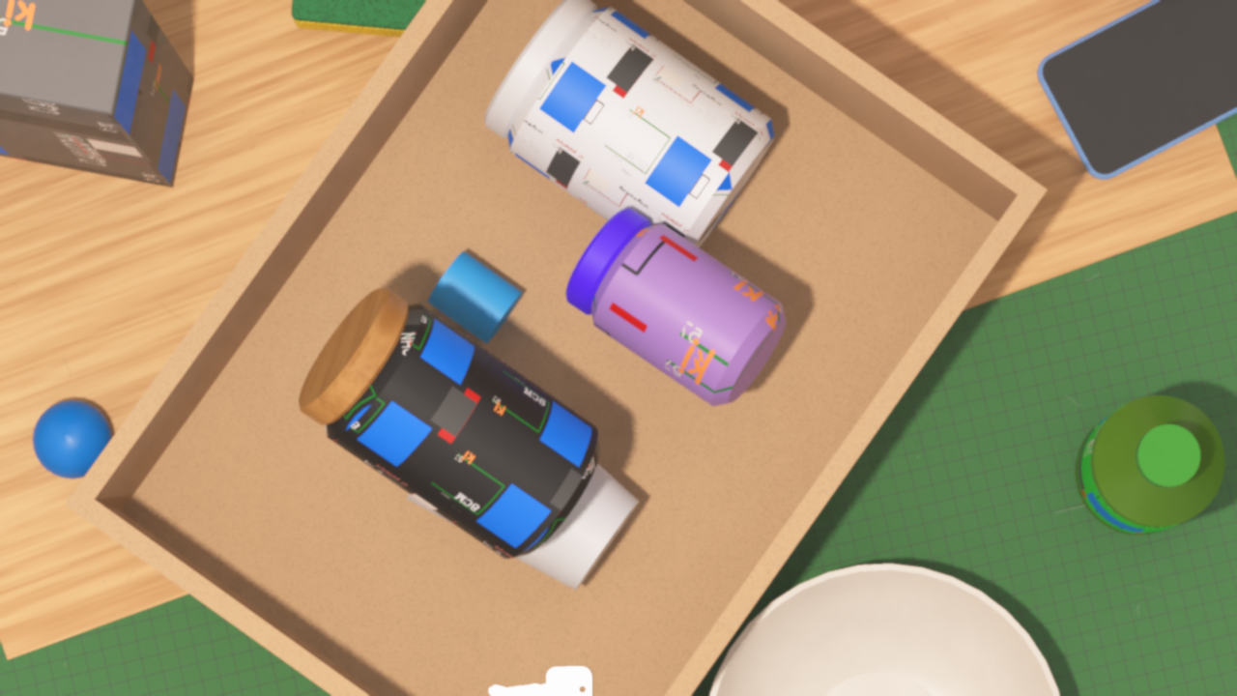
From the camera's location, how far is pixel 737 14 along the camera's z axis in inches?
89.49

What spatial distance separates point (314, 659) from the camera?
2.20 meters

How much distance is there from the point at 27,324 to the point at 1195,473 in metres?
0.60

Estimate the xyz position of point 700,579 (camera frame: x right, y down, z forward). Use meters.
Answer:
(0.041, 0.118, 2.323)

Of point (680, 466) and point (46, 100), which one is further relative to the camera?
point (680, 466)

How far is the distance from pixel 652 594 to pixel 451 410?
0.689 ft

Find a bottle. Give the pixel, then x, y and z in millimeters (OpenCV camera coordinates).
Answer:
(1150, 465), at (255, 56, 2194)

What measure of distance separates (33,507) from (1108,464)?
0.55 metres

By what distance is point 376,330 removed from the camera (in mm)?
2156

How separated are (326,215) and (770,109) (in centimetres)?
23.4

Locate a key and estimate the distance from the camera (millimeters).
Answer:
(555, 684), 2315 millimeters

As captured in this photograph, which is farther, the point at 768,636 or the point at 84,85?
the point at 768,636

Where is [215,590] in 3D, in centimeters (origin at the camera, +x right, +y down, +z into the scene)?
(-19.4, 11.7, 220.6)

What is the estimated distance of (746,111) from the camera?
2.27 m

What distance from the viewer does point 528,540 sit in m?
2.19

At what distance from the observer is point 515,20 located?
234.8 centimetres

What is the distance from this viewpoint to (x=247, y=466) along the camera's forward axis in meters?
2.33

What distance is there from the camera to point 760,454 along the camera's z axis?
2328 mm
